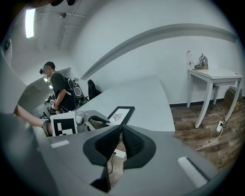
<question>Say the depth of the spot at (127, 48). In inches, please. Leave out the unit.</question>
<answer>36.0</answer>
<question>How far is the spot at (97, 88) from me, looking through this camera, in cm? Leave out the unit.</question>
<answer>187.8</answer>
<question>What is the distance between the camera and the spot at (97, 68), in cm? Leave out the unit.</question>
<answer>147.2</answer>
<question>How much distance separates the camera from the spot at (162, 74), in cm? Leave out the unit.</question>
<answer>86.3</answer>
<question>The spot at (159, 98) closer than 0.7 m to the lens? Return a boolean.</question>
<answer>true</answer>
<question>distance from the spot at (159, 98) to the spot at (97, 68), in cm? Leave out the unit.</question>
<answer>170.1</answer>
